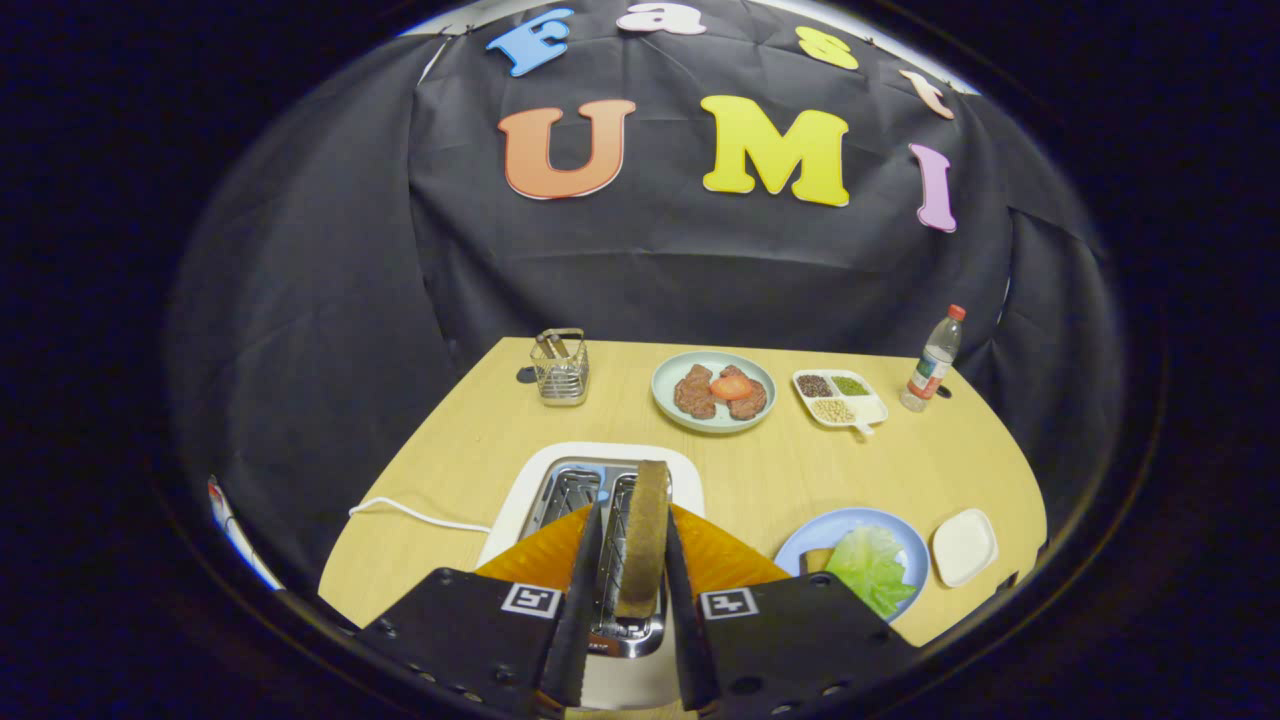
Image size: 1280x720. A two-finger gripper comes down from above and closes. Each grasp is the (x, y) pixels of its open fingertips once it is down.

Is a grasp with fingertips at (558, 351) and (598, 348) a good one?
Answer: No

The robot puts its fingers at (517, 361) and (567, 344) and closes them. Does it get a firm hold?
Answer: Yes

